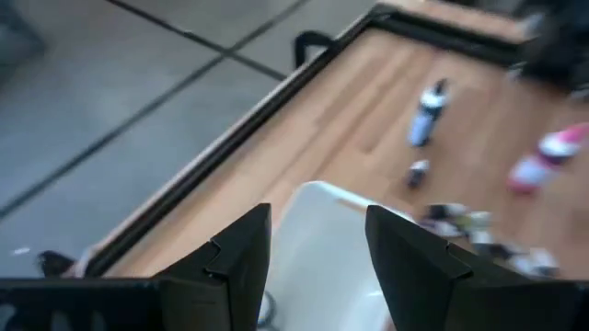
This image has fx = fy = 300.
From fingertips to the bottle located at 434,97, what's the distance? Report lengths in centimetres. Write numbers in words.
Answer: thirty-seven centimetres
